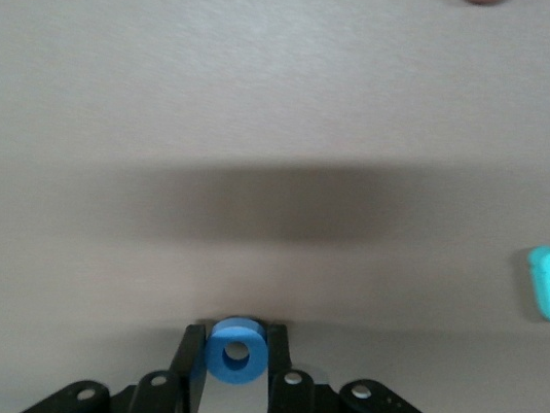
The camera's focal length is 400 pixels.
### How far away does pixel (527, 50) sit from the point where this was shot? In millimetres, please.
Approximately 137 mm

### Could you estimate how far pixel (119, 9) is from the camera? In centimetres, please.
Approximately 13.7 cm

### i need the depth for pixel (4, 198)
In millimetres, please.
Approximately 152 mm

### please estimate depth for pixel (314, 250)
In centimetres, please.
Approximately 15.4 cm

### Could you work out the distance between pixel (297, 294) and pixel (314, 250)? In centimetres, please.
Approximately 1.9 cm

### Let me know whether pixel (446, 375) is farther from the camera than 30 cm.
Nope

